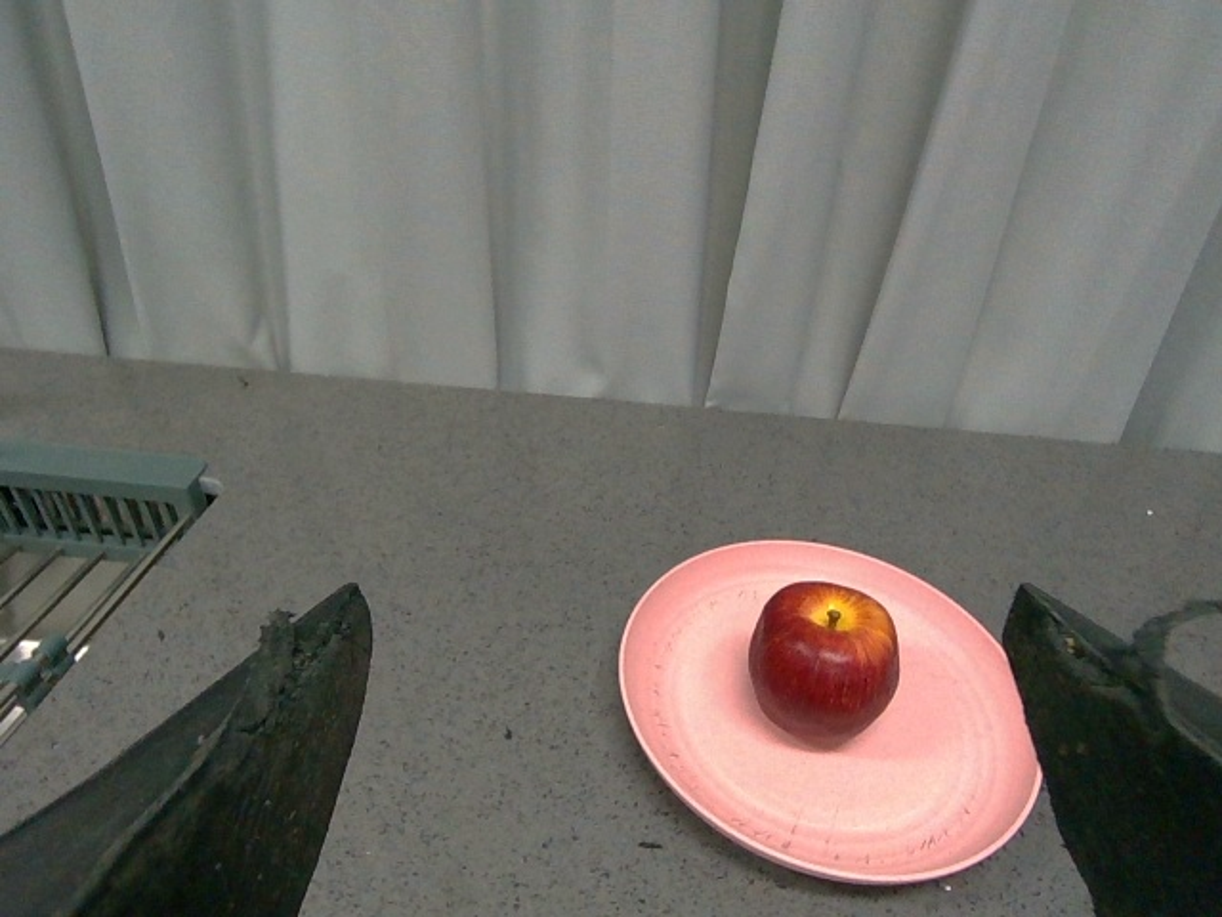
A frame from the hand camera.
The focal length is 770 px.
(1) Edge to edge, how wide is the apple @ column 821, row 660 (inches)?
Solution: Something like 2.9 in.
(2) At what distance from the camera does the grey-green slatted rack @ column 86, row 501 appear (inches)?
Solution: Looks like 24.1 in.
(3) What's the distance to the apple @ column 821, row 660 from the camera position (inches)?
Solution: 14.6 in or so.
